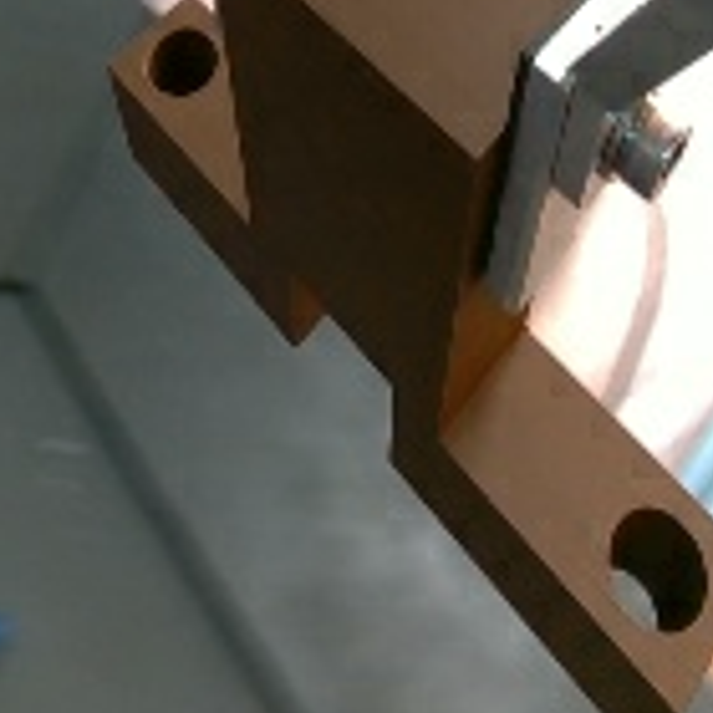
In the real scene, the surface at 516,618 and the surface at 104,17 are separated by 46.3 centimetres, point to point.
The z-distance from the camera to the surface at 63,562 is 44.3 centimetres.
The photo places the surface at 542,598 at a depth of 17.4 centimetres.
